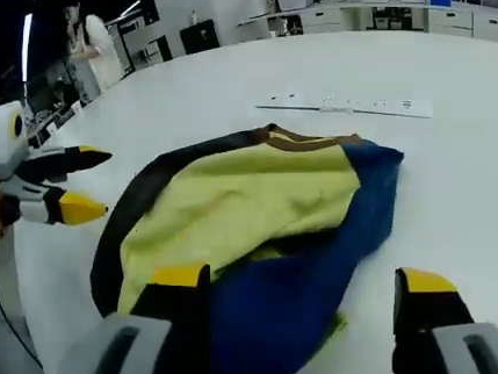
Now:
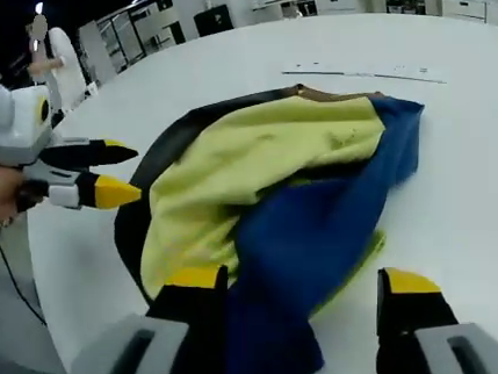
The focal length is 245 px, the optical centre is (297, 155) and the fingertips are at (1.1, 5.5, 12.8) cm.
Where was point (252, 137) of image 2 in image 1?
[221, 192]
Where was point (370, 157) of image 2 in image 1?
[340, 225]
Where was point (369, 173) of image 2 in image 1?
[338, 245]
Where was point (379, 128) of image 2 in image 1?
[351, 187]
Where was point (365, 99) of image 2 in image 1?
[338, 147]
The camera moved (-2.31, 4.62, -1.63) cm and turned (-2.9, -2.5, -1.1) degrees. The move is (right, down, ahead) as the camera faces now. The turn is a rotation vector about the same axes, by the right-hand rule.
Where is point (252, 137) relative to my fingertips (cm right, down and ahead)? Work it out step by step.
Match in image 1: (221, 192)
Lens distortion: small
Without the rotation = (221, 192) rotated by (2.9, 2.5, 1.1) degrees = (232, 178)
Shift in y = 178 - 137 = 41 px
Pixels from centre = 178 - 155 = 23 px
Depth = (focal length × move down - pixels from centre × move ahead) / shift = (245 × 4.62 - 23 × (-1.63)) / 41 = (1131.9 - (-37.49)) / 41 = 1169.39 / 41 = 28.5 cm
Right of the camera = (x - centre x) × depth / focal length = (252 - 297) × 28.5 / 245 = -5.2 cm
Down from the camera = (y - centre y) × depth / focal length = (137 - 155) × 28.5 / 245 = -2.1 cm
Offset = (right, down, depth) - fingertips = (-5.2, -2.1, 28.5) - (1.1, 5.5, 12.8) = (-6.3, -7.6, 15.7) cm
Would closing now pinch that exact spot? no
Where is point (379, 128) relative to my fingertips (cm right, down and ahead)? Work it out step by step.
Match in image 1: (351, 187)
Lens distortion: small
Without the rotation = (351, 187) rotated by (2.9, 2.5, 1.1) degrees = (361, 176)
Shift in y = 176 - 128 = 48 px
Pixels from centre = 176 - 155 = 21 px
Depth = (focal length × move down - pixels from centre × move ahead) / shift = (245 × 4.62 - 21 × (-1.63)) / 48 = (1131.9 - (-34.23)) / 48 = 1166.13 / 48 = 24.3 cm
Right of the camera ≈ 8.4 cm
Down from the camera ≈ -2.8 cm
Offset = (right, down, depth) - fingertips = (8.4, -2.8, 24.3) - (1.1, 5.5, 12.8) = (7.3, -8.3, 11.5) cm
Would closing now pinch that exact spot? no
